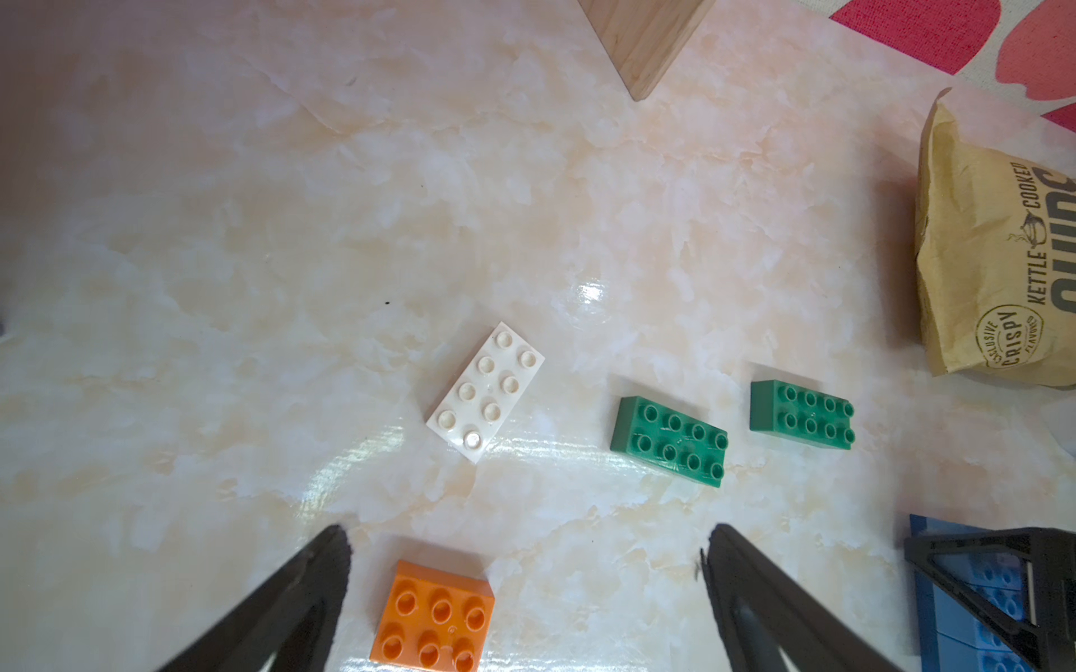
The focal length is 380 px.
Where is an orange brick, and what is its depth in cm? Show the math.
Location: (439, 610)
Endpoints: (384, 610), (485, 636)
Size in the image = √((485 - 384)² + (636 - 610)²) = 104 px
Physical size ≈ 4.7 cm
Distance from the camera = focal length × physical size / size in the image = 380 × 4.7 / 104 = 17.2 cm
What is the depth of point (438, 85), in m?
0.25
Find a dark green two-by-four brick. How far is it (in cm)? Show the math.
Location: (659, 435)
Endpoints: (616, 419), (723, 459)
Size in the image = √((723 - 616)² + (459 - 419)²) = 114 px
Physical size ≈ 6.8 cm
Distance from the camera = focal length × physical size / size in the image = 380 × 6.8 / 114 = 22.7 cm
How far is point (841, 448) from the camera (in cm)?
24.7
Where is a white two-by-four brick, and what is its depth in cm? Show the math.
Location: (472, 411)
Endpoints: (450, 443), (525, 341)
Size in the image = √((525 - 450)² + (443 - 341)²) = 127 px
Physical size ≈ 6.3 cm
Distance from the camera = focal length × physical size / size in the image = 380 × 6.3 / 127 = 18.9 cm
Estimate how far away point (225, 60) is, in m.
0.21
